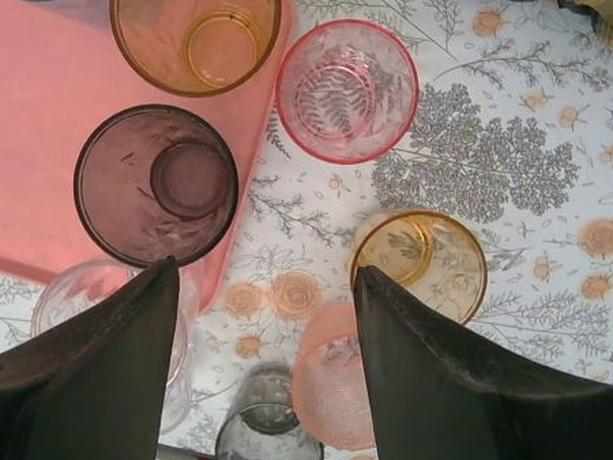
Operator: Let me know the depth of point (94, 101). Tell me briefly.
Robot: The distance between the lens and point (94, 101) is 15.3 in.
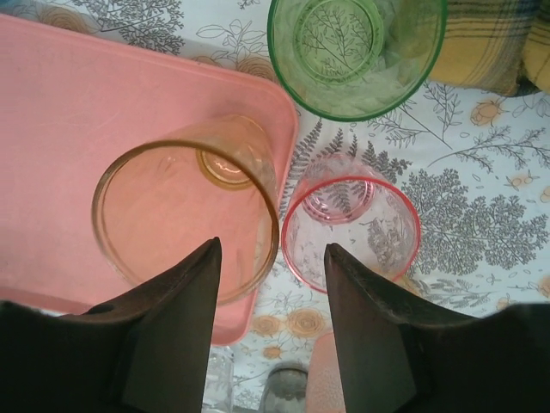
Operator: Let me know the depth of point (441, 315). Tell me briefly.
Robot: The distance between the lens and point (441, 315) is 2.7 in.
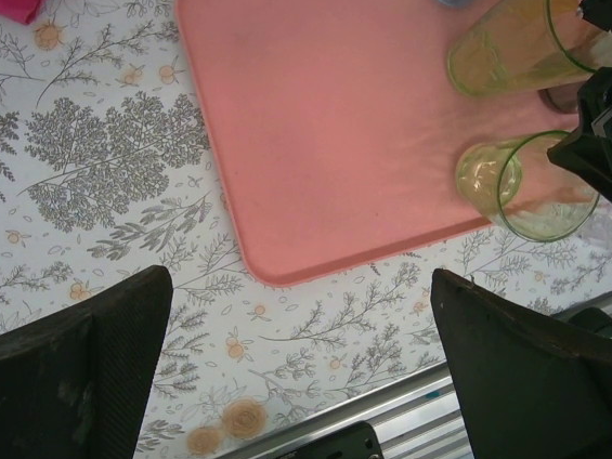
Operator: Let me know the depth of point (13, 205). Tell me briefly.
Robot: The distance between the lens and point (13, 205) is 13.1 in.
